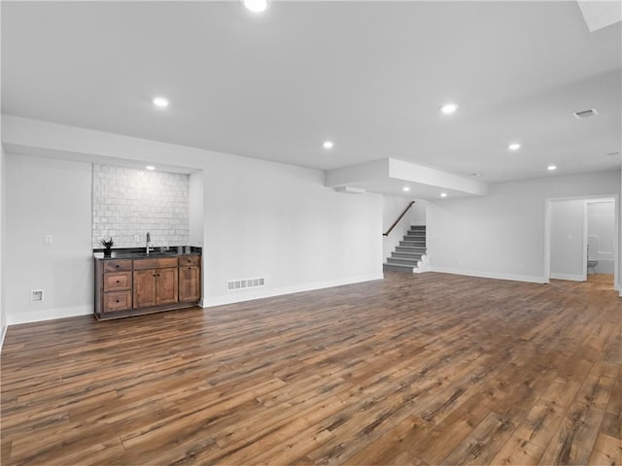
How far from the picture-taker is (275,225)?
641cm

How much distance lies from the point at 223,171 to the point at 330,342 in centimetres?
352

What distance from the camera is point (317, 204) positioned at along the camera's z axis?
7.15 metres

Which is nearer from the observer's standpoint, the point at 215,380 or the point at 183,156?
the point at 215,380

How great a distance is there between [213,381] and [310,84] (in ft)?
9.04

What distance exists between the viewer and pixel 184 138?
471cm

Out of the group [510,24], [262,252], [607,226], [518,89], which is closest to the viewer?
[510,24]

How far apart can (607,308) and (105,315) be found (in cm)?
801

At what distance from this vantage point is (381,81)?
2867mm

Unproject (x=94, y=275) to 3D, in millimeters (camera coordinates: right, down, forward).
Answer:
(-3308, 647, 4945)

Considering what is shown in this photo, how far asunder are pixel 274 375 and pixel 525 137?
4.56 meters

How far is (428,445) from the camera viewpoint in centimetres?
195

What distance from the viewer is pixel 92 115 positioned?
3725 millimetres

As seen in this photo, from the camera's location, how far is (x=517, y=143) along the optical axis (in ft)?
15.9

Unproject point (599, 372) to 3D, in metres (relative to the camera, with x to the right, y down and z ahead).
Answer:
(2.65, 1.28, 2.98)

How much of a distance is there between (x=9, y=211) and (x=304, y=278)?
4.85 meters

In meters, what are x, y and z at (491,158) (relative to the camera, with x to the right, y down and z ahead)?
(3.29, -1.36, 5.89)

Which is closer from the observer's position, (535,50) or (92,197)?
(535,50)

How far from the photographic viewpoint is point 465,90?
3051 millimetres

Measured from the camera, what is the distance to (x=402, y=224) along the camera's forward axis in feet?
39.5

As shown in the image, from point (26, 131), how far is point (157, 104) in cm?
187

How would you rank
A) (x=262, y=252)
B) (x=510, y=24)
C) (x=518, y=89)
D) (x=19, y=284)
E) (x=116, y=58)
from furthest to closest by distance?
(x=262, y=252) > (x=19, y=284) > (x=518, y=89) > (x=116, y=58) > (x=510, y=24)
